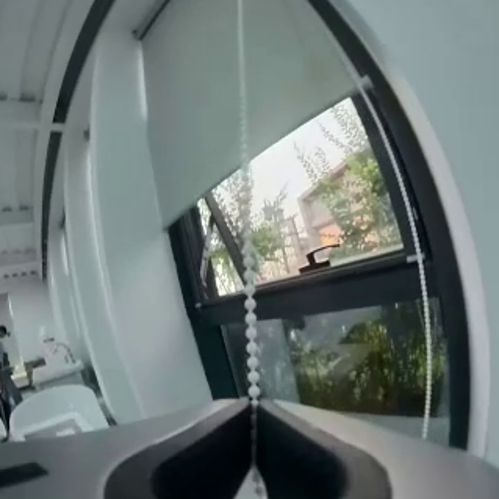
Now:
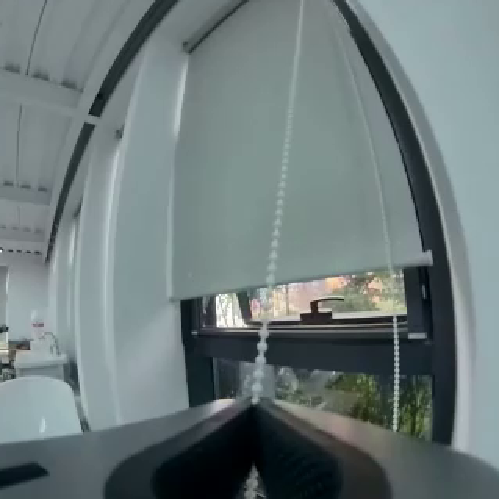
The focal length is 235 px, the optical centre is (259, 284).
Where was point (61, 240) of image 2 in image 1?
[53, 253]
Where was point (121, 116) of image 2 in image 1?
[85, 117]
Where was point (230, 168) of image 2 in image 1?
[203, 137]
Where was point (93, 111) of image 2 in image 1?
[57, 119]
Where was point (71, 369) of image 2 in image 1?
[88, 374]
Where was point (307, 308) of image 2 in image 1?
[304, 262]
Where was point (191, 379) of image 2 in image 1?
[203, 351]
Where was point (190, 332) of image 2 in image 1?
[193, 305]
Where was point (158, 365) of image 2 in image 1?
[169, 346]
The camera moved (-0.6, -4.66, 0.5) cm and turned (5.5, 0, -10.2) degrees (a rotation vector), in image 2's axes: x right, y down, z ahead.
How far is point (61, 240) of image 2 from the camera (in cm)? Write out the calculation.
In image 1: (53, 253)
Lens distortion: too large to triangulate
Depth ~ 258.9 cm
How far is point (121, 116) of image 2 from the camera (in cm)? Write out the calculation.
In image 1: (85, 117)
Lens distortion: too large to triangulate
Depth ~ 132.9 cm
